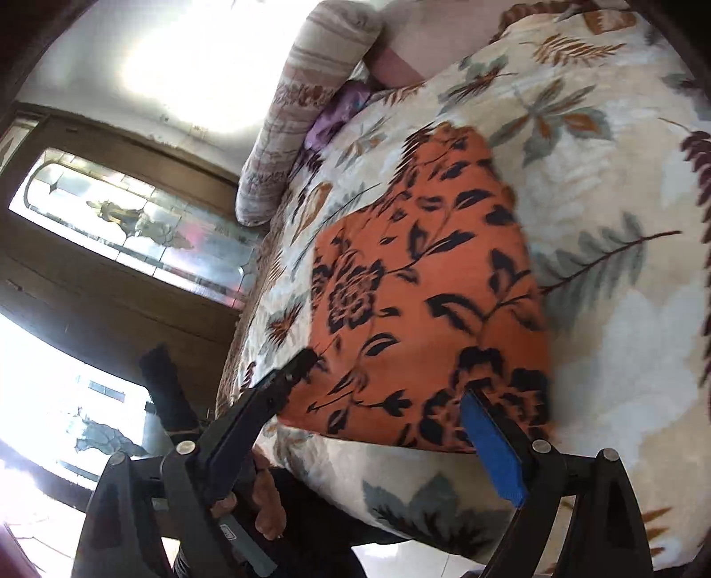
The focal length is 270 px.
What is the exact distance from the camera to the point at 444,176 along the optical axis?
200mm

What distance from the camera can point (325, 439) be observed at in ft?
0.90

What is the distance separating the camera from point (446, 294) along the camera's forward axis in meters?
0.16

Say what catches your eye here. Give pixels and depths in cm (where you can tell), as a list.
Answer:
- stained-glass panel [134,222]
- striped bolster [306,111]: 47.7 cm

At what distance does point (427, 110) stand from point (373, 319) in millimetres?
396

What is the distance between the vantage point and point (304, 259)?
0.50 m

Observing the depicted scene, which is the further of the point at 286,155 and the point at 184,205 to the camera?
the point at 184,205

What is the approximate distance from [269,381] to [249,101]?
115.1cm

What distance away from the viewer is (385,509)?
0.19m

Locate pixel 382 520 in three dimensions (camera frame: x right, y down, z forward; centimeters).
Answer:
(2.0, 18.9, 19.7)

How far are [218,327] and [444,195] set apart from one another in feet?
3.33

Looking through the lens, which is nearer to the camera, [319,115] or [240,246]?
[319,115]

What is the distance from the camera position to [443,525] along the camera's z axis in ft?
0.48

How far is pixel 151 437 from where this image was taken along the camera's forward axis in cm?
73.8

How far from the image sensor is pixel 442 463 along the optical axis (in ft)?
0.54

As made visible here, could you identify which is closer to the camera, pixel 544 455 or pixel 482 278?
pixel 544 455

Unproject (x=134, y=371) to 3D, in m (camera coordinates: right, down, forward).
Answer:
(-0.831, 0.212, 0.732)

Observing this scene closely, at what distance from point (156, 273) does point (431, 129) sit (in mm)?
1047
